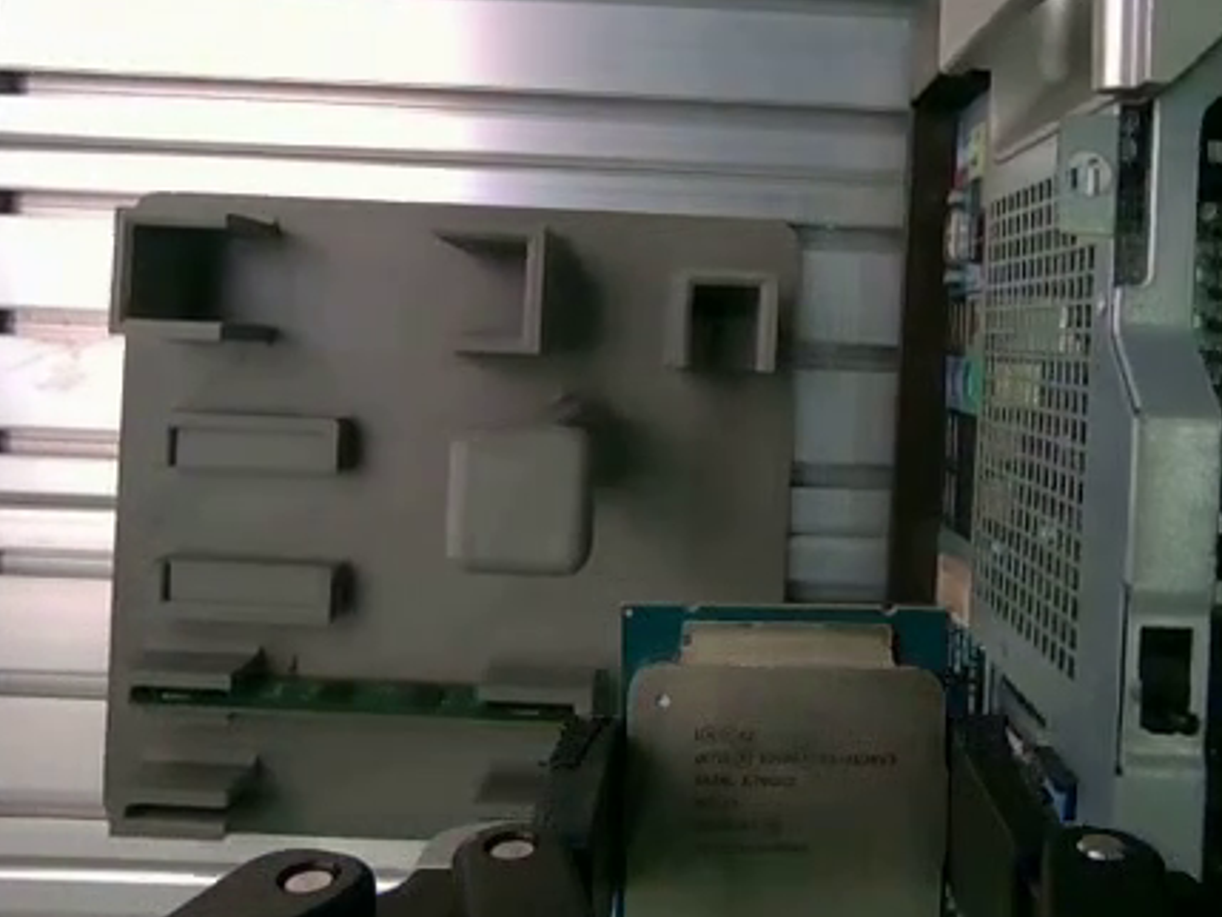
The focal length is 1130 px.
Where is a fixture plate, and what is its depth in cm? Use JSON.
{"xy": [380, 479], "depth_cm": 36.7}
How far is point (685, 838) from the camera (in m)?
0.150
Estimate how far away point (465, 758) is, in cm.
36.7
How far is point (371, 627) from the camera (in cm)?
36.7
